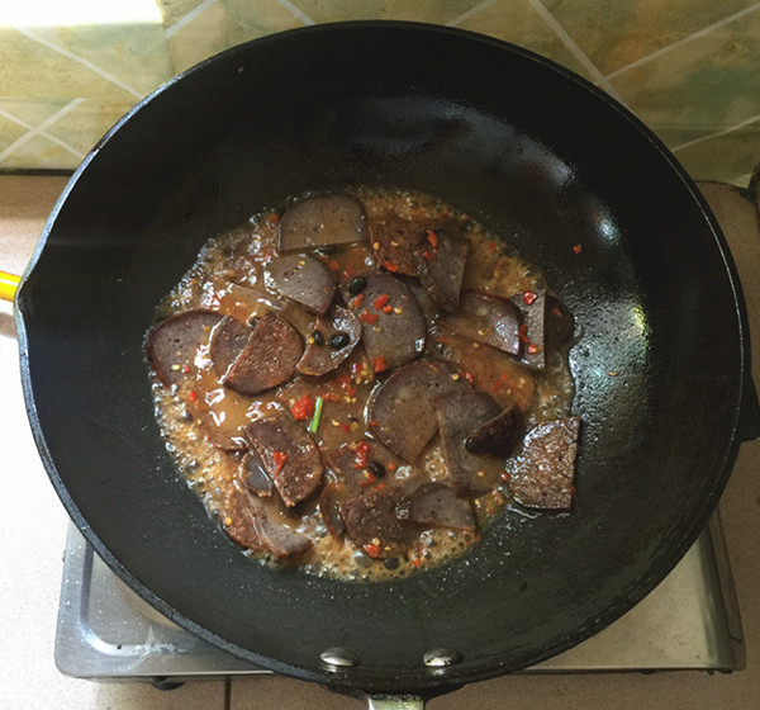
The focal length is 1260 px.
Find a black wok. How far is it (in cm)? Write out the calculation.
Pixel: (514, 190)
Edges: (28, 271), (753, 408)
Span in the image = √((753 - 28)² + (408 - 271)²) = 738 px
Actual span ≈ 35.1 cm
Distance from the camera = focal length × actual span / span in the image = 1260 × 35.1 / 738 = 59.9 cm
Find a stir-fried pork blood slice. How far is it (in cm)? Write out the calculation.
Pixel: (456, 436)
Edges: (462, 391), (465, 495)
Span in the image = √((465 - 462)² + (495 - 391)²) = 104 px
Actual span ≈ 5.0 cm
Distance from the camera = focal length × actual span / span in the image = 1260 × 5.0 / 104 = 60.6 cm
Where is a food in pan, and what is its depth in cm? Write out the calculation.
Pixel: (366, 382)
Edges: (146, 351), (568, 408)
Span in the image = √((568 - 146)² + (408 - 351)²) = 426 px
Actual span ≈ 21.0 cm
Distance from the camera = focal length × actual span / span in the image = 1260 × 21.0 / 426 = 62.1 cm
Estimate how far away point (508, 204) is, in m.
0.652
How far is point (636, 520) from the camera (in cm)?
57.9
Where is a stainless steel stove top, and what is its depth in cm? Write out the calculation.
Pixel: (183, 656)
Edges: (56, 635), (740, 625)
Span in the image = √((740 - 56)² + (635 - 625)²) = 684 px
Actual span ≈ 31.5 cm
Distance from the camera = focal length × actual span / span in the image = 1260 × 31.5 / 684 = 58.0 cm
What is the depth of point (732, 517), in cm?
63.7
